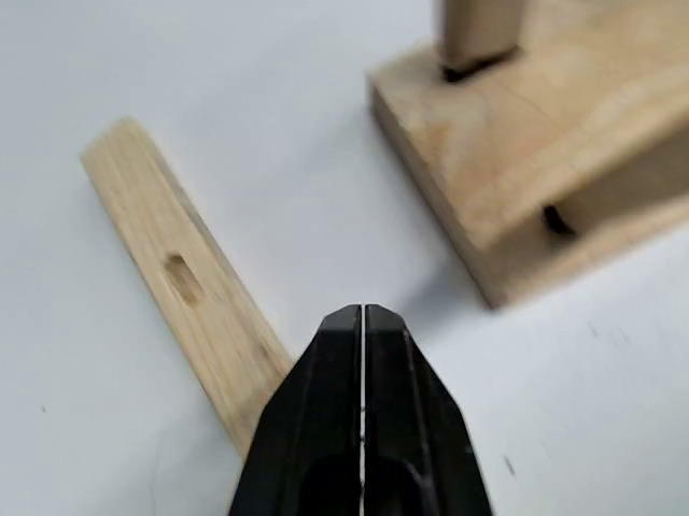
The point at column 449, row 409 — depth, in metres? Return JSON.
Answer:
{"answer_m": 0.063}
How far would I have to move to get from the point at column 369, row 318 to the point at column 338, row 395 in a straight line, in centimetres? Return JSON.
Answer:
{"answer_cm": 2.4}
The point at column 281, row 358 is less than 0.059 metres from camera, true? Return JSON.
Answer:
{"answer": false}
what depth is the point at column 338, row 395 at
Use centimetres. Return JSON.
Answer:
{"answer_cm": 6.4}
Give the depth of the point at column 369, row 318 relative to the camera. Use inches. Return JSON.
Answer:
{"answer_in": 3.2}
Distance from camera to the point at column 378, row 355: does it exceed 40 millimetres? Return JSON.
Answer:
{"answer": true}
